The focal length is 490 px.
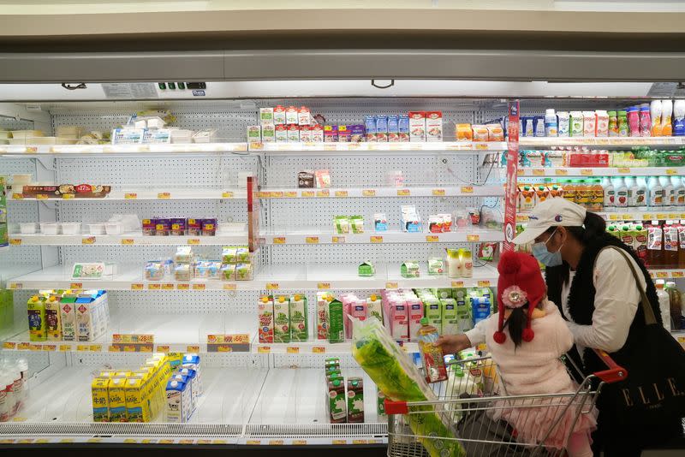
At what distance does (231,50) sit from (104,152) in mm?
1267

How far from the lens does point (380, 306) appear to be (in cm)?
359

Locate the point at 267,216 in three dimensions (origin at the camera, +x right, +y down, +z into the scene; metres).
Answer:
(-0.64, -0.11, 4.20)

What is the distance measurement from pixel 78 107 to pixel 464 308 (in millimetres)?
3496

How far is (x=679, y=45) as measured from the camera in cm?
295

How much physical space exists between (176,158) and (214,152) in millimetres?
572

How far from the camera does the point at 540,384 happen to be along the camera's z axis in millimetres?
2002

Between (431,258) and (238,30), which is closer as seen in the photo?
(238,30)

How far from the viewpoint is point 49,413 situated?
133 inches

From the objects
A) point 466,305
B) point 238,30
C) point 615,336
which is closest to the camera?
point 615,336

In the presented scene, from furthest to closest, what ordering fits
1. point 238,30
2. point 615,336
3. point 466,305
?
point 466,305, point 238,30, point 615,336

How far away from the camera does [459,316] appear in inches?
147

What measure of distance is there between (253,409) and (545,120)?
3005 mm

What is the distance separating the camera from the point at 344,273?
384cm

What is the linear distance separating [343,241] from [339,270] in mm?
535

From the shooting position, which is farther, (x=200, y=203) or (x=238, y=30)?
(x=200, y=203)

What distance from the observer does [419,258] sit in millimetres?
4324

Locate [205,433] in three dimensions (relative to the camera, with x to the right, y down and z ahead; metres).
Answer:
(-0.89, 1.33, 3.17)

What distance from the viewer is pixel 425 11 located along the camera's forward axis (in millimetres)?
2725

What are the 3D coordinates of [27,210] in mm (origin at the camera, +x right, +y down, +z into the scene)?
(-2613, -146, 4059)

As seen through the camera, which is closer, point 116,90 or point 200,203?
point 116,90

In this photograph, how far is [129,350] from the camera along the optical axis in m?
3.41

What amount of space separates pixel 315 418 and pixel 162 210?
221 cm
